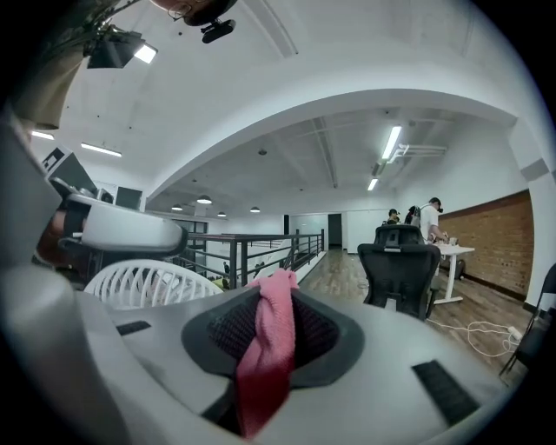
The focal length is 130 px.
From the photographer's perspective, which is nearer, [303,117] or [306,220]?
[303,117]

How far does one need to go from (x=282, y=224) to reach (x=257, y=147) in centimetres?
324.2

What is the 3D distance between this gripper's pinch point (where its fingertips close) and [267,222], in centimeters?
569.9

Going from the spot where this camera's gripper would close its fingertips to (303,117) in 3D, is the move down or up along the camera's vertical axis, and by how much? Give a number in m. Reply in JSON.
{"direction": "up", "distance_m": 1.022}

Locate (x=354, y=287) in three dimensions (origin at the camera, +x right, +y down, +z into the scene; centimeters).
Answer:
(137.2, 120.9, 199.7)

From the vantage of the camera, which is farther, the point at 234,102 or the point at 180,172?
the point at 180,172

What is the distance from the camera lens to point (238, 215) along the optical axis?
6.367 m

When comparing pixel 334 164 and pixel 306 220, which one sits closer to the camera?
pixel 334 164

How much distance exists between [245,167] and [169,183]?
2368 mm

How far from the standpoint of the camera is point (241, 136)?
1.297 m

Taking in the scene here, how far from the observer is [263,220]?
19.226ft

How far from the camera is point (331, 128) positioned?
2.348 metres

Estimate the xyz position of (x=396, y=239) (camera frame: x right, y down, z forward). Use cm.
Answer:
(63.4, 10.4, 54.9)

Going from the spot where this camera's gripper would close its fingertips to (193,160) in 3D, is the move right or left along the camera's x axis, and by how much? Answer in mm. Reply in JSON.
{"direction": "left", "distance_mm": 1301}

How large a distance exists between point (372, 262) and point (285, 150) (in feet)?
11.230

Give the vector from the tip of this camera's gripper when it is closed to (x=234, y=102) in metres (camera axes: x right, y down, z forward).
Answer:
(-0.574, -1.664, 1.265)

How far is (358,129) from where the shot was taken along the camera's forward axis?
231.8cm

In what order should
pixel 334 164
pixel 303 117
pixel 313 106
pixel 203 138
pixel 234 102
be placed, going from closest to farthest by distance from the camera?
pixel 313 106, pixel 303 117, pixel 234 102, pixel 203 138, pixel 334 164

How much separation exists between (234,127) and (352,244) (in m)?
5.330

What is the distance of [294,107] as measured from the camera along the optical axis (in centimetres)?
92.9

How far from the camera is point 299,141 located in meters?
2.914

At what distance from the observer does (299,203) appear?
5526mm

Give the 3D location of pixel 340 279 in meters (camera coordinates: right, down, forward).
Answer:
(1.321, 1.257, 2.465)

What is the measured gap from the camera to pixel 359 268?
10.001 feet

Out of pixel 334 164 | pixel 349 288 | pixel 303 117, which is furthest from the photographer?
pixel 334 164

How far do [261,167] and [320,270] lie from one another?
3.644m

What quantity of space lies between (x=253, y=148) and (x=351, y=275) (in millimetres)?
4003
